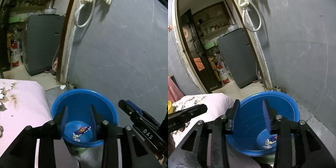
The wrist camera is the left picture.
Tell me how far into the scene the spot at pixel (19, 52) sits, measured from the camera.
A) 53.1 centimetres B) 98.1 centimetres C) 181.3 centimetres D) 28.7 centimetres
B
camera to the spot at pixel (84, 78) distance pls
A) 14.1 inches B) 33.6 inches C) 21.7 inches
B
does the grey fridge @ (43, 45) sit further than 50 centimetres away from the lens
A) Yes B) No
A
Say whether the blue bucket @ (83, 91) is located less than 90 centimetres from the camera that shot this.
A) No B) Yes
B
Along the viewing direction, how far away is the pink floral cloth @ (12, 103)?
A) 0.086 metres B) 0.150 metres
B
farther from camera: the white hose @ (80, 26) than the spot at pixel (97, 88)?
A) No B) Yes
A
